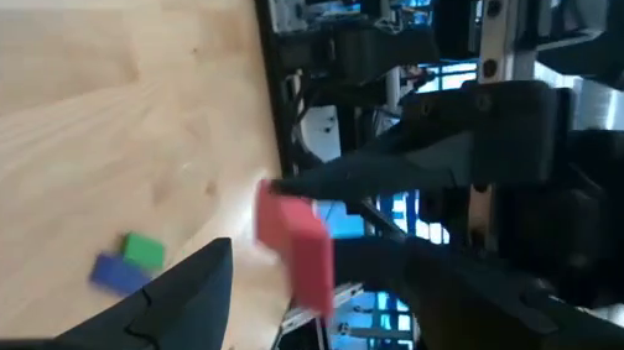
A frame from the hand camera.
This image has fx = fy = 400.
The camera depth at the spot at (490, 314) is 7 cm.
The camera depth at the spot at (284, 85) is 57 cm.
The camera depth at the spot at (31, 307) is 19 cm.
The camera depth at the spot at (508, 55) is 14 cm.
The camera depth at the spot at (333, 187) is 11 cm.
The camera depth at the spot at (467, 327) is 8 cm.
